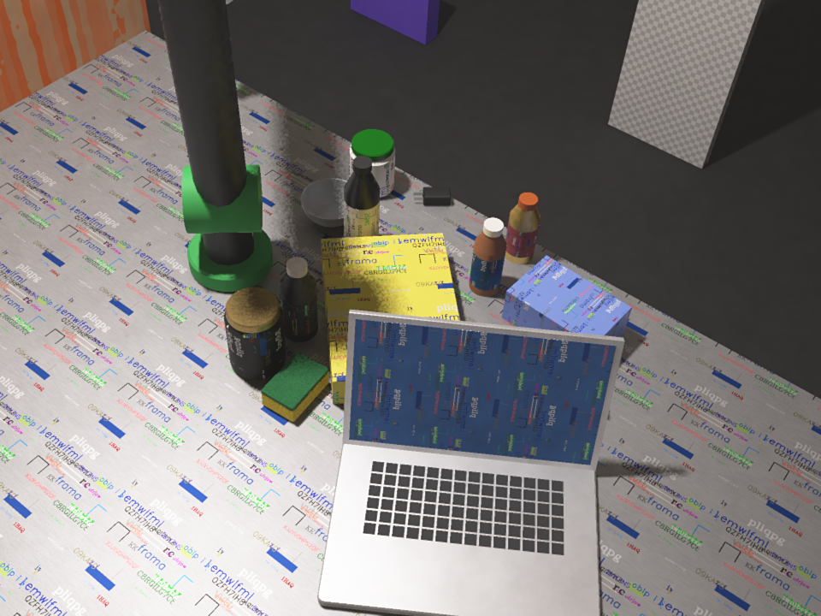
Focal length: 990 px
Which has the lower depth value, the laptop located at [469, 469] or the bowl located at [325, 202]? Measured from the camera, the closer of the laptop located at [469, 469] and the bowl located at [325, 202] is the laptop.
Which has the lower depth value, pixel [644, 291] or the bottle located at [522, 229]? Measured from the camera, the closer of pixel [644, 291] and the bottle located at [522, 229] is the bottle located at [522, 229].
Which has the lower depth value, pixel [59, 235] or pixel [487, 458]? Measured from the camera, the closer of pixel [59, 235] and pixel [487, 458] is pixel [487, 458].
